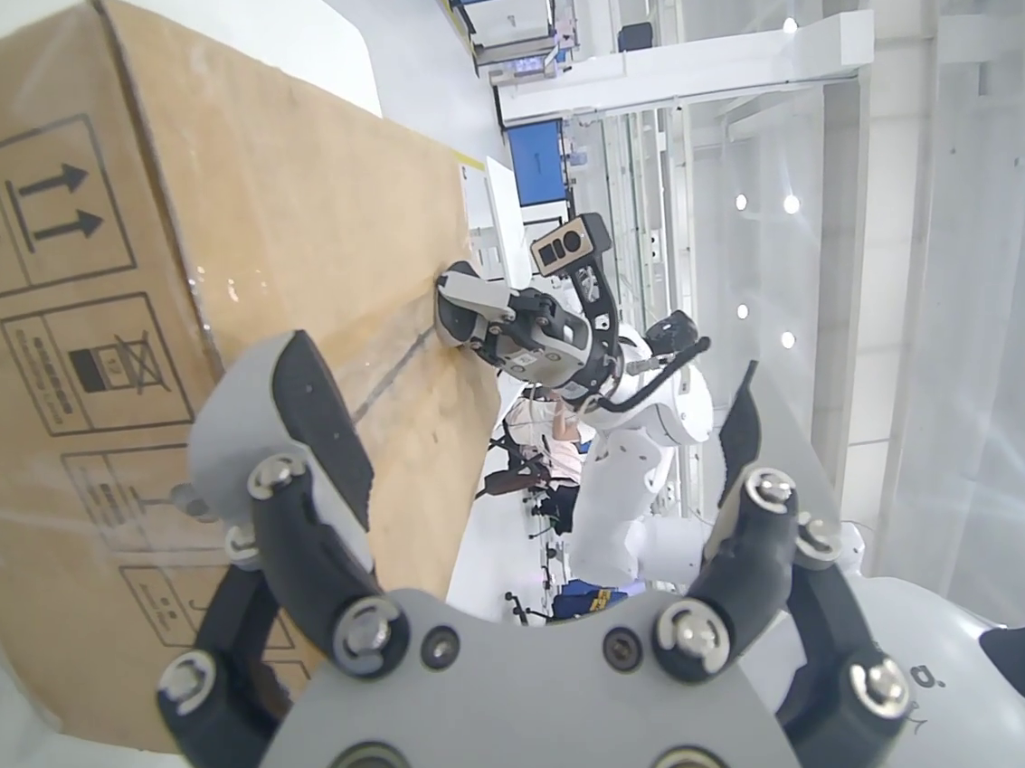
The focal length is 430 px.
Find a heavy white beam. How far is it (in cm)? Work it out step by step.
Location: (727, 66)
Endpoints: (500, 106), (873, 40)
Span in the image = sqrt((873 - 500)**2 + (106 - 40)**2) = 379 px
Physical span ~ 388.5 cm
Depth = focal length * physical span / span in the image = 430 * 388.5 / 379 = 440.8 cm
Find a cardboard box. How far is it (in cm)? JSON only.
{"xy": [153, 203], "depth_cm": 8.7}
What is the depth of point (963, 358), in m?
3.793
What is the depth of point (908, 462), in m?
4.511
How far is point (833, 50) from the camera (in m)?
3.553
